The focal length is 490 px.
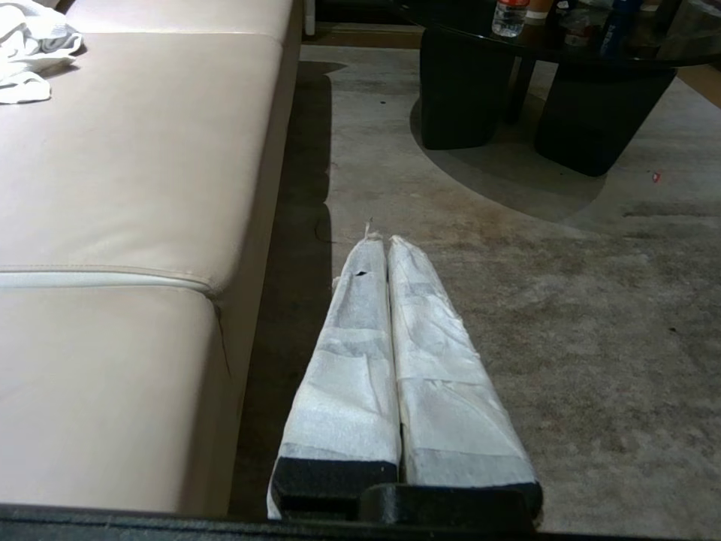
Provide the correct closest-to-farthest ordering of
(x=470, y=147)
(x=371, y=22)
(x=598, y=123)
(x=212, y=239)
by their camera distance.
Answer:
(x=212, y=239) < (x=598, y=123) < (x=470, y=147) < (x=371, y=22)

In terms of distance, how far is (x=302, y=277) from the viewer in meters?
1.090

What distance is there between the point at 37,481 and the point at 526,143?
160.5cm

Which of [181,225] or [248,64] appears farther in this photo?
[248,64]

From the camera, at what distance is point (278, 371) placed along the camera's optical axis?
90.3 cm

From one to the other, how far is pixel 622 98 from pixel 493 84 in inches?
13.18

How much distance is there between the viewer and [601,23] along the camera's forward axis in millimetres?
1191

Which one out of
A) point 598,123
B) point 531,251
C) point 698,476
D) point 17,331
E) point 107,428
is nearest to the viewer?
point 107,428

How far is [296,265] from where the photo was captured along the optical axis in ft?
3.665

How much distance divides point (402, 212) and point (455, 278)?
26.8 centimetres

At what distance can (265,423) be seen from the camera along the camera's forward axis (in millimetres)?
824

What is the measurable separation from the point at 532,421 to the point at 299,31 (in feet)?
3.969

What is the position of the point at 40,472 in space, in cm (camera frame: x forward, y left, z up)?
(31.3, 21.5, -13.5)

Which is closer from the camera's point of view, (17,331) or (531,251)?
(17,331)

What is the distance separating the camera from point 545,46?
3.446ft

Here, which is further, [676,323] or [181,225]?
[676,323]

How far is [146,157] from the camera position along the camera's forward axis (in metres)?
0.617

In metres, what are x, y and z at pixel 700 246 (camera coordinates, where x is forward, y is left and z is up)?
(1.276, -0.862, 0.060)

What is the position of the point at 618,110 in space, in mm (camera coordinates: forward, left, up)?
(1337, -686, 428)

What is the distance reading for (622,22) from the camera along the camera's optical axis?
120.8cm

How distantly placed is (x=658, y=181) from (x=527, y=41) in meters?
0.726

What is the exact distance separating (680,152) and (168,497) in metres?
1.868

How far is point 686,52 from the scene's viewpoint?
1.078 meters
